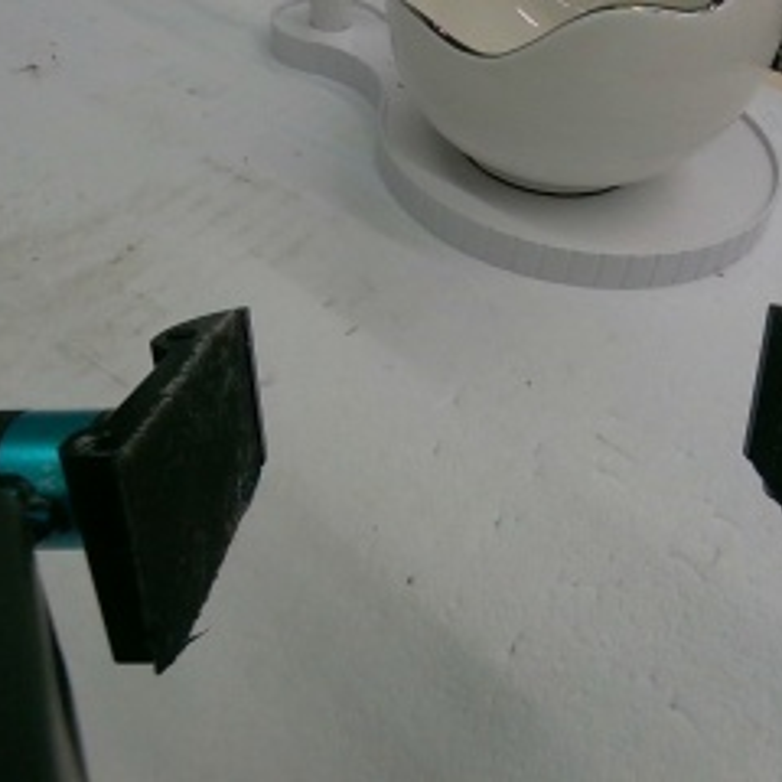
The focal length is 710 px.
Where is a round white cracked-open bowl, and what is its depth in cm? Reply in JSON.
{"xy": [578, 89], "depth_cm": 20.5}
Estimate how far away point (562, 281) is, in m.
0.250
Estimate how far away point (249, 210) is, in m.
0.263
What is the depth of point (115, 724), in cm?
14.6
